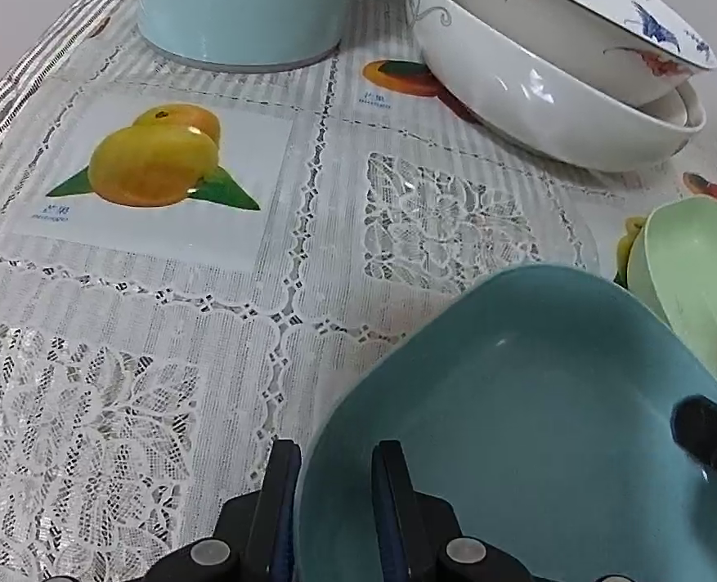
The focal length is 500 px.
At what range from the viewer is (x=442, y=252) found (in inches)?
7.92

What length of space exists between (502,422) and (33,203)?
0.189m

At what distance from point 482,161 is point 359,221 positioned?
0.283 ft

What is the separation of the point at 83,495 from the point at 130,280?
7.4 cm

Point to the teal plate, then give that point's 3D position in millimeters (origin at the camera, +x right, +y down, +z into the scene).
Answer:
(523,415), at (51, 38, 146)

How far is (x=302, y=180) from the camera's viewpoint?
0.673 feet

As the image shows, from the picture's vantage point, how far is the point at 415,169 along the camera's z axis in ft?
0.743

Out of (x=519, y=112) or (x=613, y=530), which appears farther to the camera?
(x=519, y=112)

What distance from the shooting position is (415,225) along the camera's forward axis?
0.676ft

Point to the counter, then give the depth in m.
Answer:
(98, 415), 0.133 m

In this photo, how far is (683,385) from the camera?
0.141 metres

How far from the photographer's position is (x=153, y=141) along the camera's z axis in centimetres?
19.7

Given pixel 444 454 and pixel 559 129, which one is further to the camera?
pixel 559 129

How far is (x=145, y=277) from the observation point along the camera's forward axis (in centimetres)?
16.2

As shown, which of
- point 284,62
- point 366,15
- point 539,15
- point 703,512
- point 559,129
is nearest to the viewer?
point 703,512

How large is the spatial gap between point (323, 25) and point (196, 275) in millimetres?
171

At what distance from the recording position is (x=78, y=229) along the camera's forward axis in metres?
0.166

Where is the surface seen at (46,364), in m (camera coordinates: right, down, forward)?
(-0.099, 0.022, 0.136)

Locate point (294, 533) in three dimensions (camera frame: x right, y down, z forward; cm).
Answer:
(-1.2, 4.8, 9.0)
